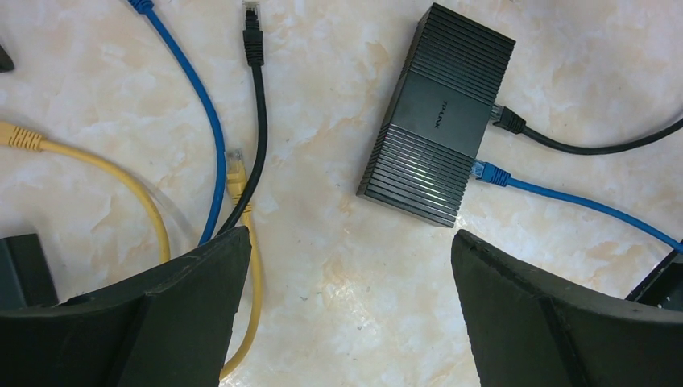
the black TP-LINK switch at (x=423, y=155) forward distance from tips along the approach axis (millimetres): 88
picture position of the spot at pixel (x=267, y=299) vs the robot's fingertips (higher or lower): lower
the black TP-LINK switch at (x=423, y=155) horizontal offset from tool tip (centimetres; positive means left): -5
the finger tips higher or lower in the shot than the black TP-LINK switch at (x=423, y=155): lower
